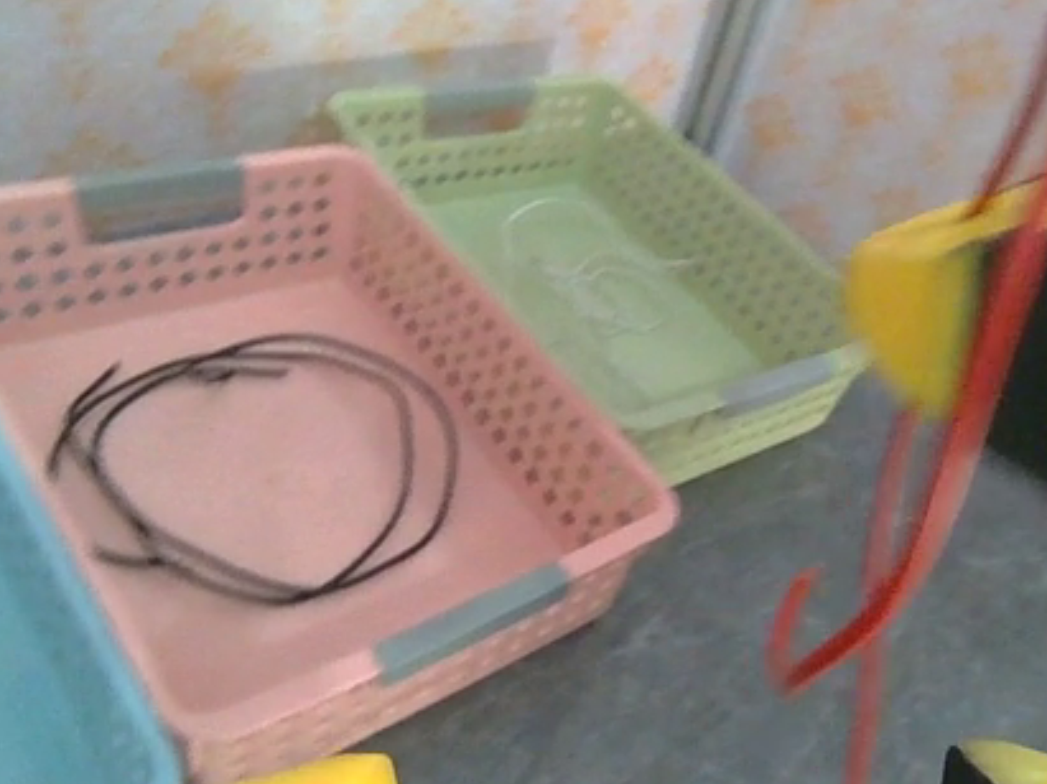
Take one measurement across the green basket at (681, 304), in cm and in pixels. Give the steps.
Physical span ≈ 29.9 cm
Edges: (480, 87), (804, 432)
Span in the image = √((804 − 480)² + (432 − 87)²) = 473 px
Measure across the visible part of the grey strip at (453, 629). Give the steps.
Physical span ≈ 7.7 cm
Edges: (380, 667), (567, 573)
Span in the image = √((567 − 380)² + (667 − 573)²) = 209 px
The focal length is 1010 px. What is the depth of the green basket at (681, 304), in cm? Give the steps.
Distance = focal length × physical span / span in the image = 1010 × 29.9 / 473 = 63.8 cm
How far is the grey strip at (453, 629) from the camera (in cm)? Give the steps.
Distance = focal length × physical span / span in the image = 1010 × 7.7 / 209 = 37.2 cm
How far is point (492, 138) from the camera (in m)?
0.66
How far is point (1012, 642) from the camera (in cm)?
53.5
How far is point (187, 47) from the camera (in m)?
0.53
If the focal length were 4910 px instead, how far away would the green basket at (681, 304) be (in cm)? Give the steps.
Distance = focal length × physical span / span in the image = 4910 × 29.9 / 473 = 310.4 cm
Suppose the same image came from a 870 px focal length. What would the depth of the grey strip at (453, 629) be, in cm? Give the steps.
Distance = focal length × physical span / span in the image = 870 × 7.7 / 209 = 32.1 cm
